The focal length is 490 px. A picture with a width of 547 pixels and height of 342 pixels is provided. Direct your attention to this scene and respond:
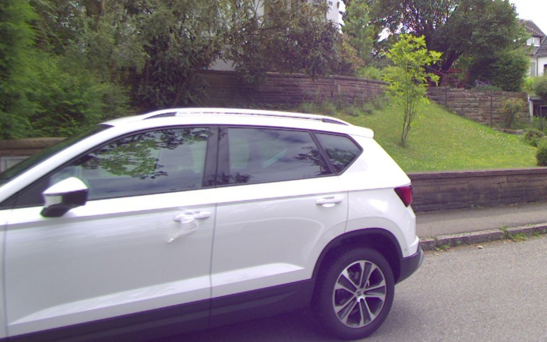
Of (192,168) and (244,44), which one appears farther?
(244,44)

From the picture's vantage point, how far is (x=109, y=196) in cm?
296

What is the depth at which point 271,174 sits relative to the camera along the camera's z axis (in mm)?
3421

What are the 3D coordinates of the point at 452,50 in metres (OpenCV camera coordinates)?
(7.13, -4.62, 18.71)

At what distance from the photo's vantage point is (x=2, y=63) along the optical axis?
5833 millimetres

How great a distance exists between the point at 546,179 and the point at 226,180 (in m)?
8.41

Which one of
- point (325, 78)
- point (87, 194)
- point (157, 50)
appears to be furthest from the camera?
point (325, 78)

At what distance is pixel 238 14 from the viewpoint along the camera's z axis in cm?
1115

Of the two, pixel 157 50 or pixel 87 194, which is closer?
pixel 87 194

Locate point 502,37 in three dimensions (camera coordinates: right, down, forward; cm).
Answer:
(800, -447, 1611)

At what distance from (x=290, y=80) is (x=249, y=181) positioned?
9187 millimetres

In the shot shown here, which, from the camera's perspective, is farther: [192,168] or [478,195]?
[478,195]

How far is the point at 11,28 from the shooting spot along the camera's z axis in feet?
18.6

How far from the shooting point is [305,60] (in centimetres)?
1076

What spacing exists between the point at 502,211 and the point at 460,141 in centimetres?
412

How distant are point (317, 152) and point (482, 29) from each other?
14.8 metres

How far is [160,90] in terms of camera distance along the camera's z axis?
10.4 metres

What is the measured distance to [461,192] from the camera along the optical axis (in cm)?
845

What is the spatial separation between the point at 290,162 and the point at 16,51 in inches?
160

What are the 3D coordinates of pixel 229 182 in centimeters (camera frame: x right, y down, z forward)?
(-27, 7, 327)

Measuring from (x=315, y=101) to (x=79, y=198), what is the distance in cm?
994

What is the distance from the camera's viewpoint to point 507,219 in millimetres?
7168

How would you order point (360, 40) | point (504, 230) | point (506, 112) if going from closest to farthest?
point (504, 230)
point (506, 112)
point (360, 40)
